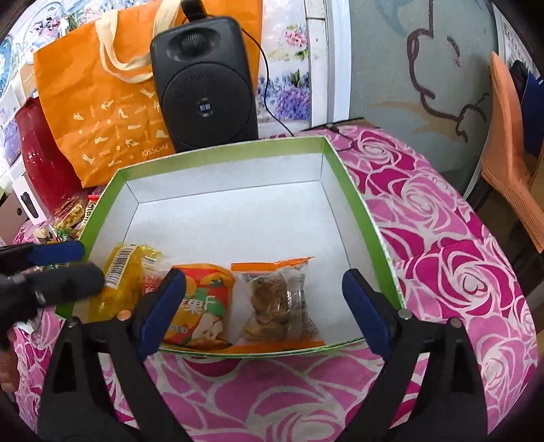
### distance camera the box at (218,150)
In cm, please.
22.9 centimetres

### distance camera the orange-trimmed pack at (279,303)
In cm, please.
14.6 centimetres

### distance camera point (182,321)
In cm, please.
13.8 centimetres

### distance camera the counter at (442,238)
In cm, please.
18.5 centimetres

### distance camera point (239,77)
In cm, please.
21.1 centimetres

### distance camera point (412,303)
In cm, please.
14.7 centimetres

